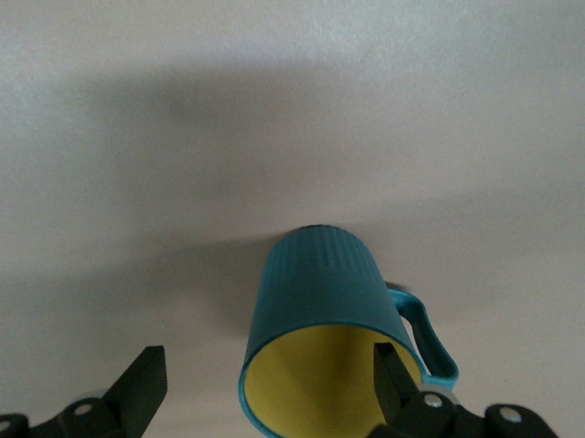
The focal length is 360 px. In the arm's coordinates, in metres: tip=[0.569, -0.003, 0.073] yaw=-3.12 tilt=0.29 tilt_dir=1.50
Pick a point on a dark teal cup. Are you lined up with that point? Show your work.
Dark teal cup: at (325, 303)
Where the gripper would land: (279, 267)
Error right in the image ≈ 0.025 m
Error up in the image ≈ 0.026 m (measured parallel to the ground, though from here the point appears below the landing spot)
Image right, in the arm's axes = (cos(yaw), sin(yaw)) = (cos(-3.12), sin(-3.12)) = (-1.000, -0.022)
Image up, in the arm's axes = (-sin(yaw), cos(yaw)) = (0.022, -1.000)
Move = error right × image right + error up × image up = 0.025 × (-1.000, -0.022) + 0.026 × (0.022, -1.000) = (-0.024, -0.027) m
Goal = tip + move = (0.569, -0.003) + (-0.024, -0.027) = (0.545, -0.030) m
Distance to move = √((-0.024)² + (-0.027)²) = 0.036 m
Lined up (within 0.02 m)? 0.036 ≥ 0.02, so no
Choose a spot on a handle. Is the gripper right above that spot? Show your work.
Handle: at (441, 365)
Where the gripper would land: (279, 267)
Error right in the image ≈ 0.089 m
Error up in the image ≈ -0.028 m
Image right, in the arm's axes = (cos(yaw), sin(yaw)) = (cos(-3.12), sin(-3.12)) = (-1.000, -0.022)
Image up, in the arm's axes = (-sin(yaw), cos(yaw)) = (0.022, -1.000)
Move = error right × image right + error up × image up = 0.089 × (-1.000, -0.022) + (-0.028) × (0.022, -1.000) = (-0.090, 0.026) m
Goal = tip + move = (0.569, -0.003) + (-0.090, 0.026) = (0.479, 0.023) m
Distance to move = √((-0.090)² + 0.026²) = 0.094 m
Lined up (within 0.02 m)? 0.094 ≥ 0.02, so no
